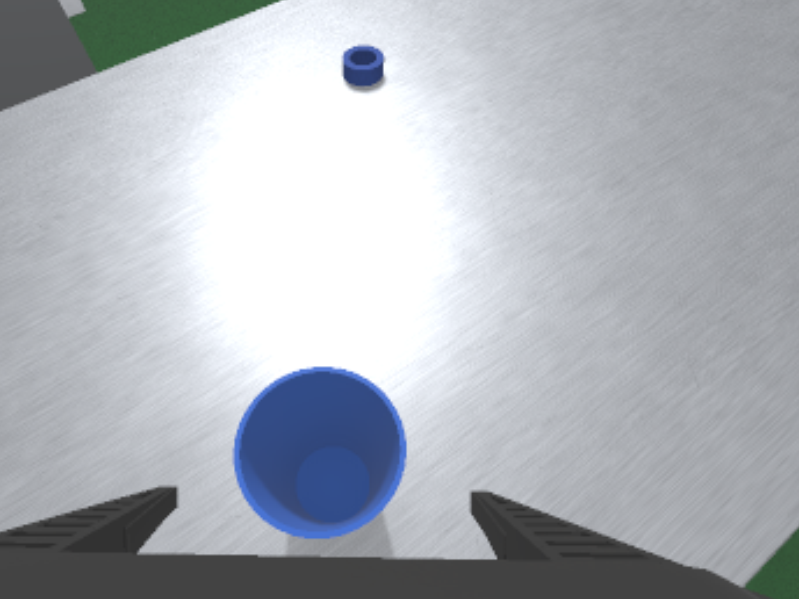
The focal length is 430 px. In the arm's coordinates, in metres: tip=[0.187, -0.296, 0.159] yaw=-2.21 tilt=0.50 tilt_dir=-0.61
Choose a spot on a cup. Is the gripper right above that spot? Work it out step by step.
Cup: at (319, 453)
Spot straight below the gripper: (338, 525)
Gap right in the picture: about -0.018 m
Gap up in the picture: about 0.055 m
Picture right, in the arm's axes = (cos(yaw), sin(yaw)) = (cos(-2.21), sin(-2.21)) = (-0.597, -0.803)
Picture up, in the arm's axes = (-sin(yaw), cos(yaw)) = (0.803, -0.597)
Move = gap right * picture right + gap up * picture up = -0.018 * (-0.597, -0.803) + 0.055 * (0.803, -0.597) = (0.055, -0.018) m
New position = tip + move = (0.187, -0.296) + (0.055, -0.018) = (0.242, -0.314) m
Distance to move = sqrt(0.055^2 + (-0.018)^2) = 0.058 m
Lined up (within 0.02 m)? 0.058 >= 0.02, so no
